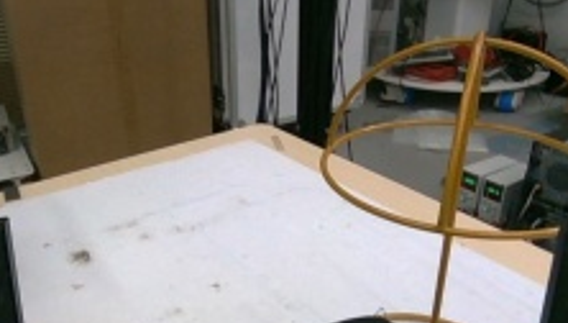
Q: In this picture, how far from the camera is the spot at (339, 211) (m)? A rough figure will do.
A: 0.66 m
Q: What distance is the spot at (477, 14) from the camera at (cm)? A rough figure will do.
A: 319 cm
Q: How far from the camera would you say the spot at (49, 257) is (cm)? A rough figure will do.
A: 56 cm
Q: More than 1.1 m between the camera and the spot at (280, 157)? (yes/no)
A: no
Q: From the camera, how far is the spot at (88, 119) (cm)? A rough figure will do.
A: 214 cm
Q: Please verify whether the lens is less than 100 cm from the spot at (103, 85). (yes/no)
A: no
